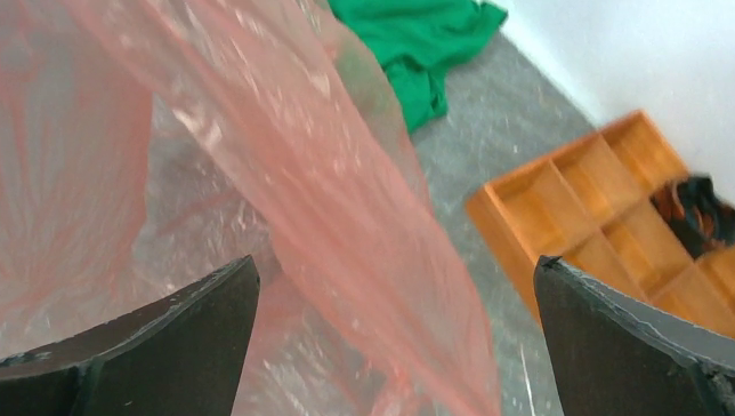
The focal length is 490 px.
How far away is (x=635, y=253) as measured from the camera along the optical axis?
518 millimetres

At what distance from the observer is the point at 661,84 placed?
534mm

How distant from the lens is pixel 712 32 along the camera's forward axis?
473 mm

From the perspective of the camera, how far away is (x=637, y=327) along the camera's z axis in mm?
86

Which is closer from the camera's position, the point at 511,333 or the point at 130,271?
the point at 130,271

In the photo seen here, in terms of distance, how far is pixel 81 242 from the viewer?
38.1 centimetres

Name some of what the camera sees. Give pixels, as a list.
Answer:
- bag (147, 165)

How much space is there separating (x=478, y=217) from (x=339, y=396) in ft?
0.687

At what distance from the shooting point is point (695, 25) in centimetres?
48.1

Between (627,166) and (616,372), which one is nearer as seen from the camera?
(616,372)

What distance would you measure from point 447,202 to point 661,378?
0.417 meters

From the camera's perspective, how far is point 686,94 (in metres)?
0.521

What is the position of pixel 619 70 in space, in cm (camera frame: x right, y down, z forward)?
(29.7, -16.2, 56.1)

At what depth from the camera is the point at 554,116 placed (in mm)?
581

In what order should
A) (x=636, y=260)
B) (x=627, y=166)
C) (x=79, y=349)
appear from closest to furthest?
(x=79, y=349) < (x=636, y=260) < (x=627, y=166)

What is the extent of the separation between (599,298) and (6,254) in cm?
39.3

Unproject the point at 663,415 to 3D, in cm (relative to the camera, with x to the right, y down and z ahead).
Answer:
(4.7, 3.3, 7.4)

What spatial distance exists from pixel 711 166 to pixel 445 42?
338 mm
